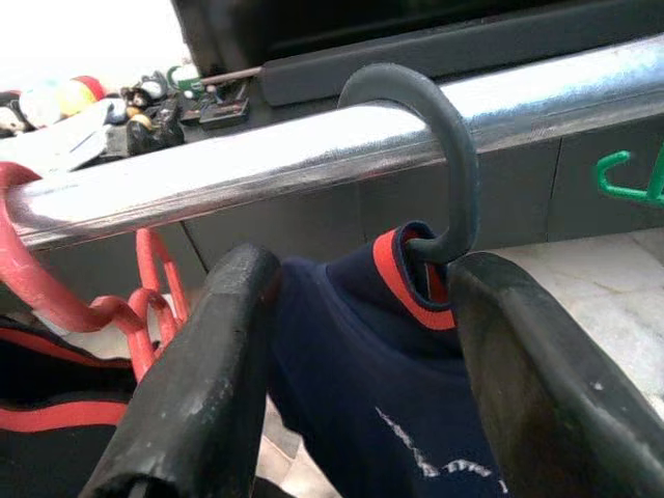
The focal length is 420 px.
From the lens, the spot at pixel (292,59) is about 82.3cm away.
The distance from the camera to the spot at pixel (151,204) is 13.0cm.
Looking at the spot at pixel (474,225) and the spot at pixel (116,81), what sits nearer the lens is the spot at pixel (474,225).
